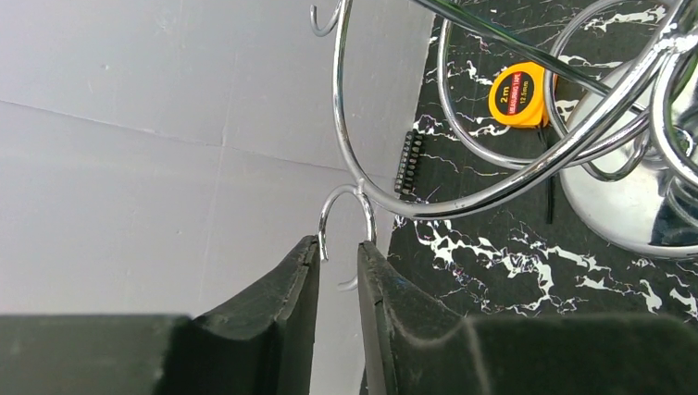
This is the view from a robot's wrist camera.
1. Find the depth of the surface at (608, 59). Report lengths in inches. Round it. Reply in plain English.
Somewhere near 12 inches.
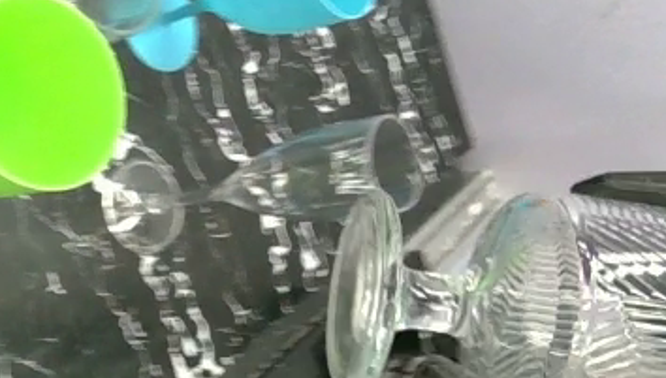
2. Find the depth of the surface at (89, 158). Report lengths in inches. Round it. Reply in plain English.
Somewhere near 14 inches.
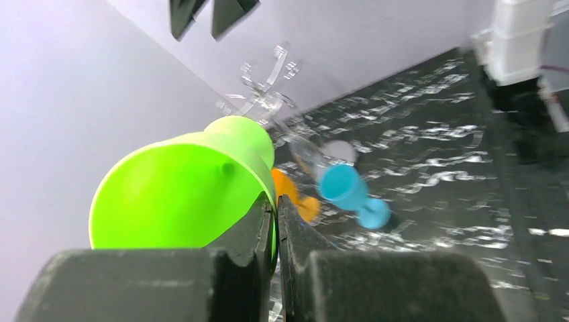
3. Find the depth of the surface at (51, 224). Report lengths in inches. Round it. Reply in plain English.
Somewhere near 23 inches.
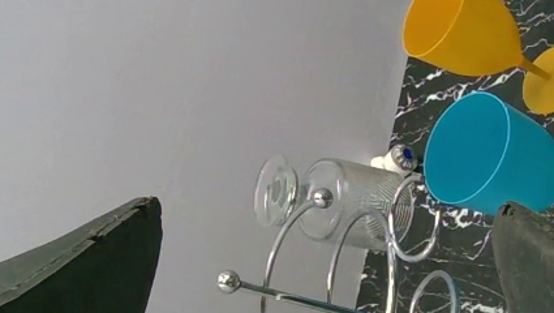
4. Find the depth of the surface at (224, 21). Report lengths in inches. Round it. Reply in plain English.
Somewhere near 28 inches.
